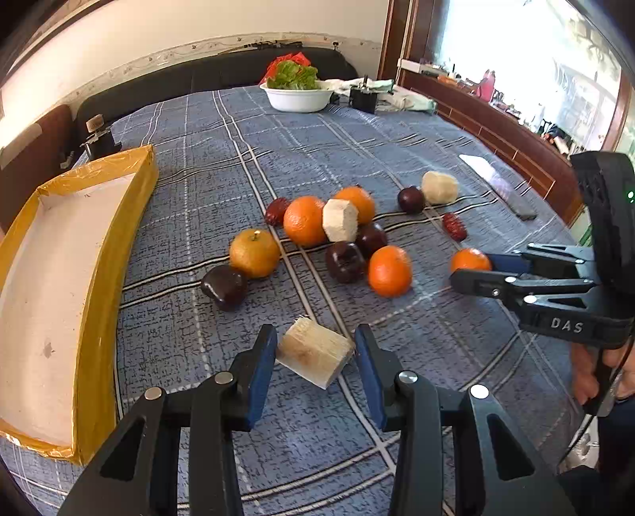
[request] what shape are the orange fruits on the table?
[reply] they're round.
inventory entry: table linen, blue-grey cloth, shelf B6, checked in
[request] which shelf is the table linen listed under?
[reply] it's listed under shelf B6.
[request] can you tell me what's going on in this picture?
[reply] a black gripper is reaching over a cloth-covered table scattered with fruit-like items and pale chunks, with another gripper on the right and a yellow-edged tray on the left.
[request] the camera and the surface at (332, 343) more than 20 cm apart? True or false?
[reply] False
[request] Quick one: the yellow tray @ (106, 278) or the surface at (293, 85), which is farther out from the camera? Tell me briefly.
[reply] My answer is the surface at (293, 85).
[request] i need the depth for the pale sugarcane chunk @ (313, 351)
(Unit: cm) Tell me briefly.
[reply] 10.9 cm.
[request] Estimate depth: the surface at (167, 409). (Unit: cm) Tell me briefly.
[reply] Maybe 6.0 cm.
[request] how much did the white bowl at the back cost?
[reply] can't tell from a photo
